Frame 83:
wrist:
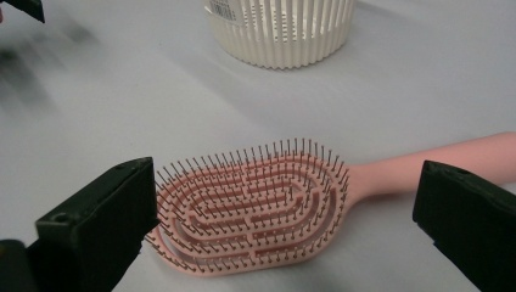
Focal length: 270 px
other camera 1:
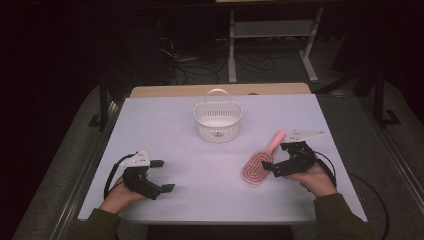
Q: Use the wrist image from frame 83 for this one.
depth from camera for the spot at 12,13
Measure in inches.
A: Approximately 15.5 in.
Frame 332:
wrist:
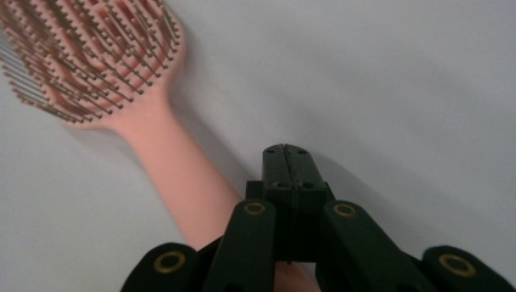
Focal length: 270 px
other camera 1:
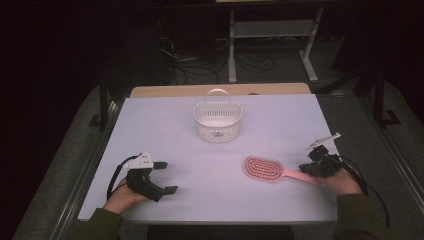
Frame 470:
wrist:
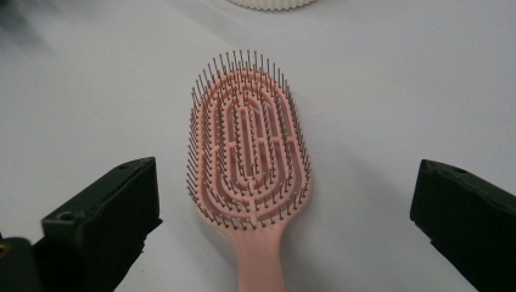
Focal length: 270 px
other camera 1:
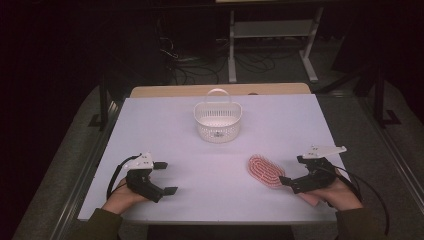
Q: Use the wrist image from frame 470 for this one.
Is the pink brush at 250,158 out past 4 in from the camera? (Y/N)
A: Y
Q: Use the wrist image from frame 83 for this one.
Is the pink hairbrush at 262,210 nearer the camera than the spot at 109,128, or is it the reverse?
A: The pink hairbrush at 262,210 is nearer.
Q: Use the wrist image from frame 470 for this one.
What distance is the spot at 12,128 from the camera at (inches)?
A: Around 8.3 in.
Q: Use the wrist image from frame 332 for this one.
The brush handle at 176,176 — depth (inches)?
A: Depth: 3.7 in.
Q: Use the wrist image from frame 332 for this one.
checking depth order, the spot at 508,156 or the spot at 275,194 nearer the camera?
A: Closer: the spot at 275,194
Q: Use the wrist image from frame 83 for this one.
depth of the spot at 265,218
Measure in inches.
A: Approximately 6.2 in.
